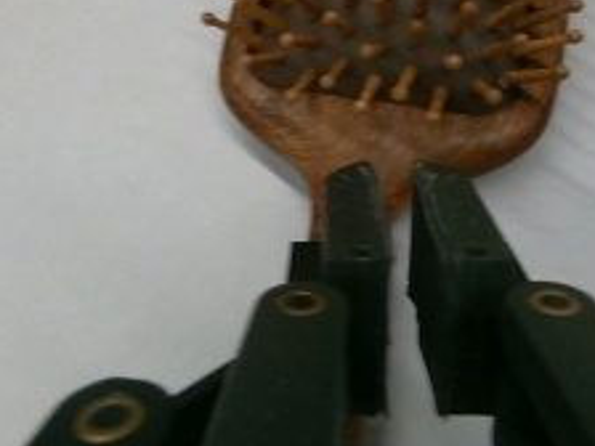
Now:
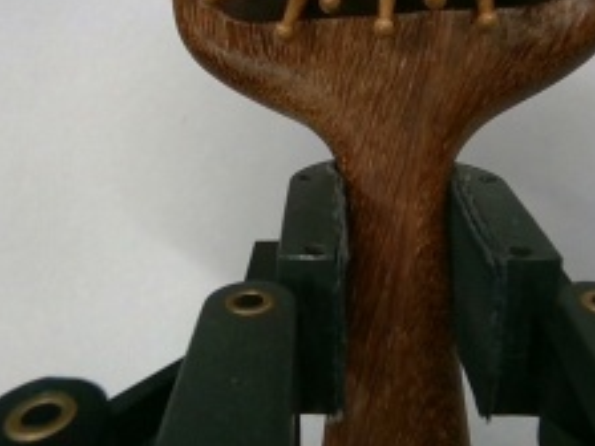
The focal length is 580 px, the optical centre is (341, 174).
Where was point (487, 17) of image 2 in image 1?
moved
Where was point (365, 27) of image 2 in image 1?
moved
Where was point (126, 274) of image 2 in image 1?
[76, 138]
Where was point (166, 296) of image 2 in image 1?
[121, 165]
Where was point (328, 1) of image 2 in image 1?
moved
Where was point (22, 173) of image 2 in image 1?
out of view
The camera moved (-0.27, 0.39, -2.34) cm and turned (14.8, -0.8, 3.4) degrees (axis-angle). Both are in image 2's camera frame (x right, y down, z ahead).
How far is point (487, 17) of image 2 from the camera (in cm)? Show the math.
In image 1: it moved, so can't triangulate
Depth ≈ 8.3 cm
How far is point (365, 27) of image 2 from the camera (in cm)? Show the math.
In image 1: it moved, so can't triangulate
Depth ≈ 8.8 cm
